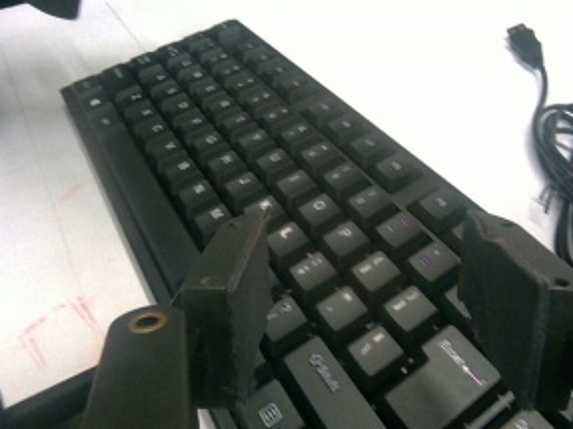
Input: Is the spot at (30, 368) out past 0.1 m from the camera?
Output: Yep
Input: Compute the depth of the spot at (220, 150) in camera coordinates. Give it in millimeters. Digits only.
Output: 218
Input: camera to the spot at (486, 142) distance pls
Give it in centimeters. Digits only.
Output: 22.5
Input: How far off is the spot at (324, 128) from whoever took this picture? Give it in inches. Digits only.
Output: 8.6
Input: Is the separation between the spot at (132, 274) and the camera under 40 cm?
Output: Yep
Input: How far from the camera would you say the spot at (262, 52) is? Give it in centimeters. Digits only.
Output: 27.4
